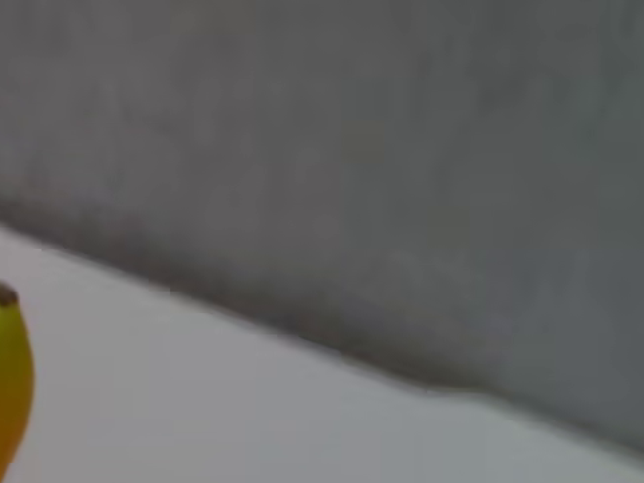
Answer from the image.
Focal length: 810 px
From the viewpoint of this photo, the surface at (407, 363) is 607 mm away.
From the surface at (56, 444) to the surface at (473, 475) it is 223 mm.
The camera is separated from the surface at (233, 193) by 586 mm.
